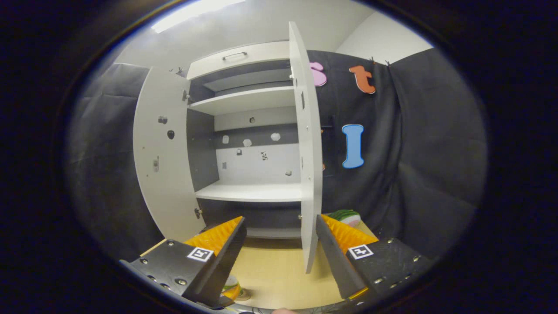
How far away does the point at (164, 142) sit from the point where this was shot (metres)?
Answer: about 0.376 m
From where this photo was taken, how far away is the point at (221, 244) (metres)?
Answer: about 0.086 m
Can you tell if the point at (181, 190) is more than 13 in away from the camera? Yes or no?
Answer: yes
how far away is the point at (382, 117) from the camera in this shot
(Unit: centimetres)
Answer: about 78.3 cm
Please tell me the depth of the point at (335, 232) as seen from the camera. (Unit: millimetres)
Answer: about 104 mm
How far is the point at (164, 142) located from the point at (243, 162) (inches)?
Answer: about 18.4 in
